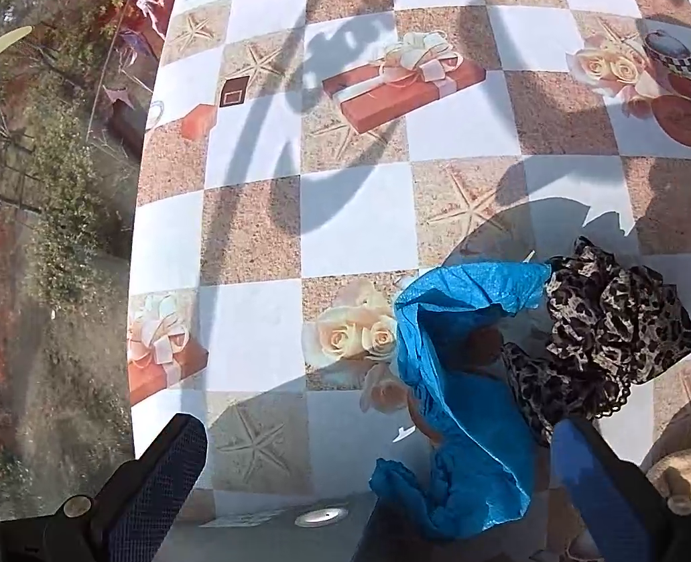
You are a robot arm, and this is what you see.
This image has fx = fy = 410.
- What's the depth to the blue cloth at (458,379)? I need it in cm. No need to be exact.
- 18 centimetres.
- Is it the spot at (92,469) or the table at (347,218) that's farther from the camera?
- The spot at (92,469).
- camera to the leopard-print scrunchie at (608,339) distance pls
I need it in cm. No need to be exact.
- 15 centimetres.
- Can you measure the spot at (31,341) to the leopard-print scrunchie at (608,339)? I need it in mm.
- 1590 millimetres.
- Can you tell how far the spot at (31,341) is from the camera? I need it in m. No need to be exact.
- 1.14 metres.
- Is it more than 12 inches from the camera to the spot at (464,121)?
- No.
